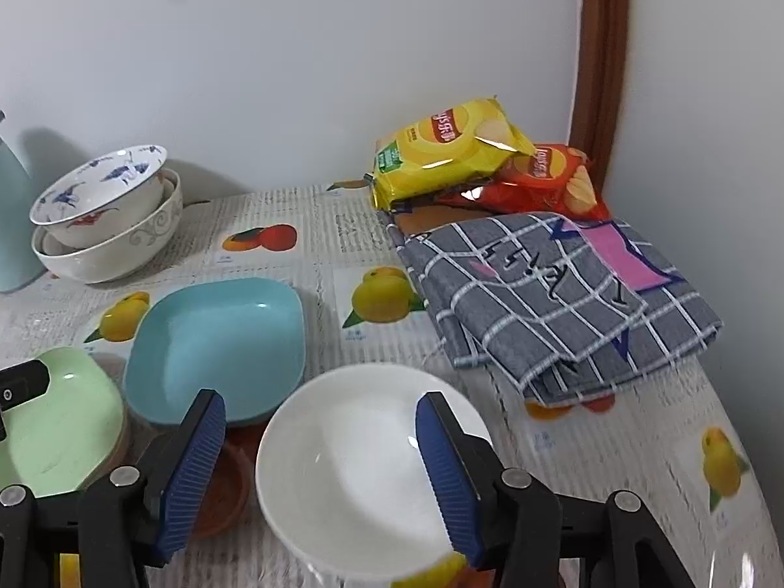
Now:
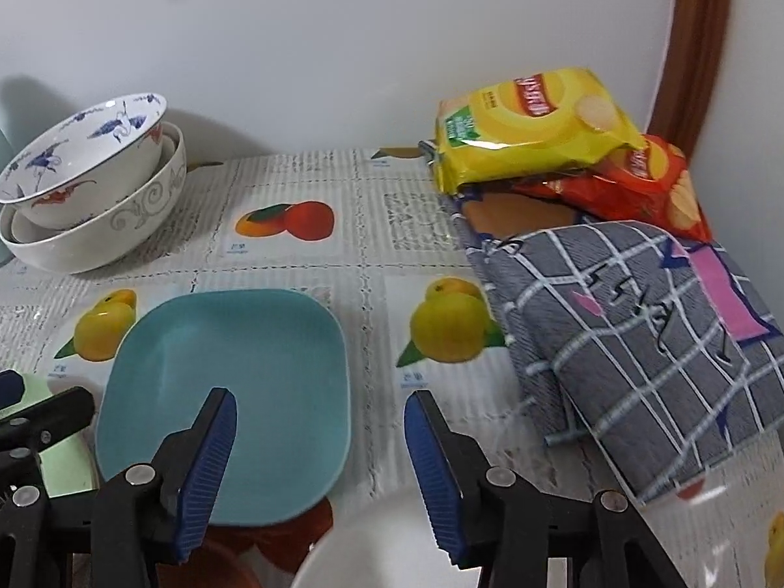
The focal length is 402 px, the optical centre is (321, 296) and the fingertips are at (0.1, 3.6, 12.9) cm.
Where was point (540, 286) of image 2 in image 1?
[440, 257]
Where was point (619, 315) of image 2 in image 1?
[512, 276]
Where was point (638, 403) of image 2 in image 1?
[529, 333]
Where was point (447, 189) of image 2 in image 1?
[382, 206]
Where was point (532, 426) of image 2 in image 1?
[447, 358]
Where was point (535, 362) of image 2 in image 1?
[441, 311]
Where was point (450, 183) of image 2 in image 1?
[384, 201]
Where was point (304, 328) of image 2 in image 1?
[273, 302]
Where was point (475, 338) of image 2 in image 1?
[402, 305]
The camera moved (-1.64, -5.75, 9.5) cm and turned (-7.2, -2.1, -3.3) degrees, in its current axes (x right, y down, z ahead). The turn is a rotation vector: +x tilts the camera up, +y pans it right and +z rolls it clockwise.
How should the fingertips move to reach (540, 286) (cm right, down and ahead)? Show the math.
Match in image 1: (440, 257)
Lens distortion: too large to triangulate
Depth by eye ≈ 20.4 cm
Right of the camera ≈ 12.5 cm
Down from the camera ≈ -0.6 cm
Offset = (right, down, depth) − fingertips = (12.5, -0.6, 20.4) − (0.1, 3.6, 12.9) = (12.4, -4.2, 7.5) cm
Between the fingers? no
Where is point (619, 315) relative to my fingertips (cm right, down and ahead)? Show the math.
Match in image 1: (512, 276)
Lens distortion: too large to triangulate
Depth by eye ≈ 20.2 cm
Right of the camera ≈ 18.8 cm
Down from the camera ≈ 1.2 cm
Offset = (right, down, depth) − fingertips = (18.8, 1.2, 20.2) − (0.1, 3.6, 12.9) = (18.7, -2.4, 7.3) cm
Between the fingers? no
